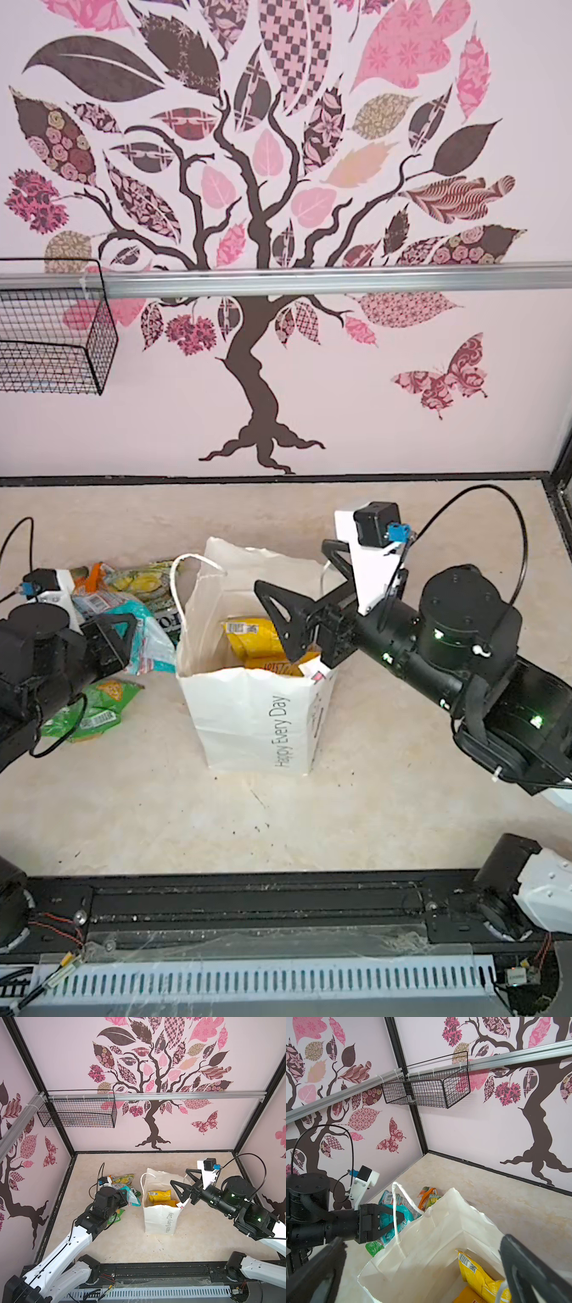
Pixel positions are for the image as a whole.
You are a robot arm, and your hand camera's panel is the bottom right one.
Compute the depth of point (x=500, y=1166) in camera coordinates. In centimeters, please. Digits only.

73.1

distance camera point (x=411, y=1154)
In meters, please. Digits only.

0.972

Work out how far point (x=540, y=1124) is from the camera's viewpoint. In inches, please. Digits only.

21.7

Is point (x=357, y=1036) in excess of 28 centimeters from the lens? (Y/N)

Y

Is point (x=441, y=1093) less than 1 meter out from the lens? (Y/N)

Y

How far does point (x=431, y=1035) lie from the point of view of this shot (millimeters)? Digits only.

617

